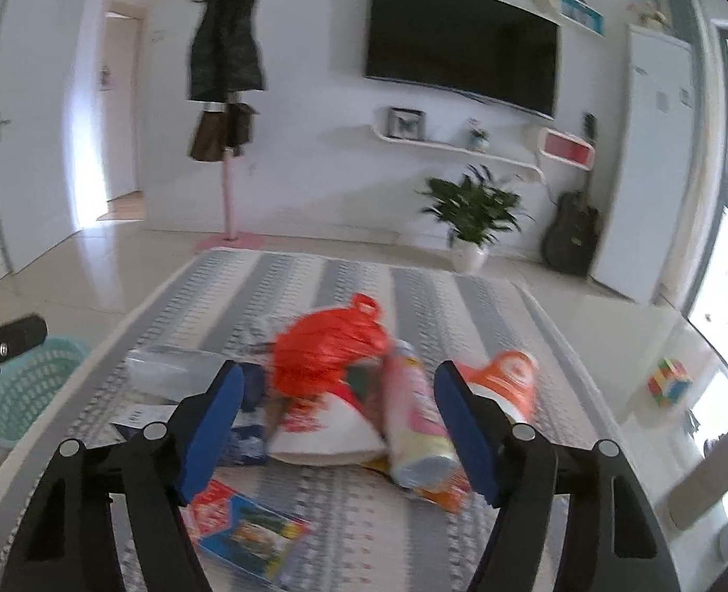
camera to the spot at pixel (499, 186) longer than camera to the spot at pixel (231, 286)? -> Yep
How far from the camera would you say the spot at pixel (569, 54) is? No need to be exact. -> 1202 mm, roughly.
How far away from the viewer does the potted plant @ (474, 209) sit? No need to be exact. -> It's about 1397 mm away.
Give me the direct distance from the spot at pixel (352, 217) to the red-and-blue card pack @ (243, 529). No need to be exact. -> 1691 mm
